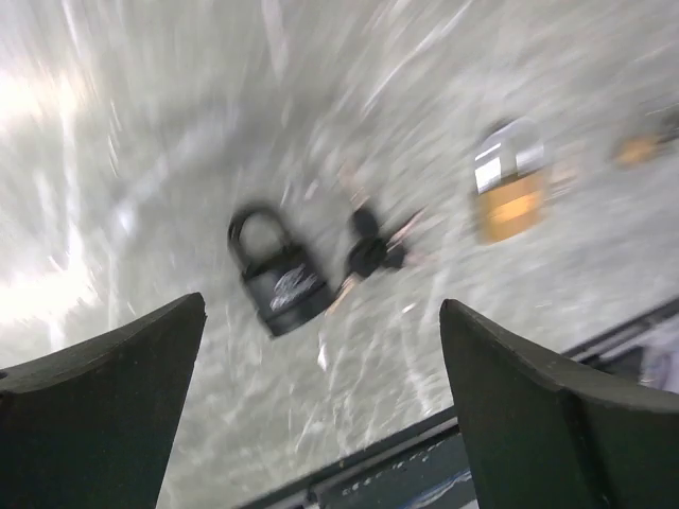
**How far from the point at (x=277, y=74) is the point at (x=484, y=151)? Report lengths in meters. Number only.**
0.190

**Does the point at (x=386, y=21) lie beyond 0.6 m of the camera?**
nope

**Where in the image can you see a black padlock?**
(x=279, y=278)

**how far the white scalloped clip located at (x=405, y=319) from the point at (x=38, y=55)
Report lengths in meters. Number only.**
white scalloped clip not found

